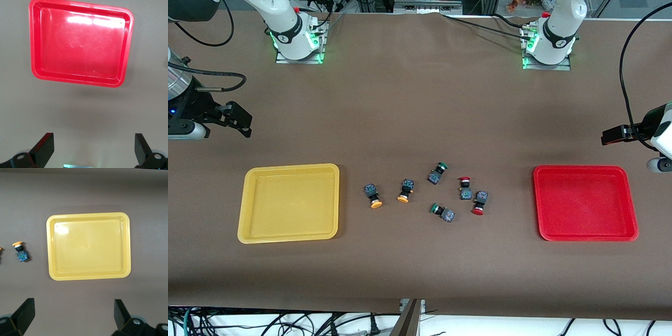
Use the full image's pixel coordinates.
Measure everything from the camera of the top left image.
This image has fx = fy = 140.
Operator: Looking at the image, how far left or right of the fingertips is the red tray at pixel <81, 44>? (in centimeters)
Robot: left: 6.7 cm
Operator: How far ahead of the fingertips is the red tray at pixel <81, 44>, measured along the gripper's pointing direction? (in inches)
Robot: ~13.2 in
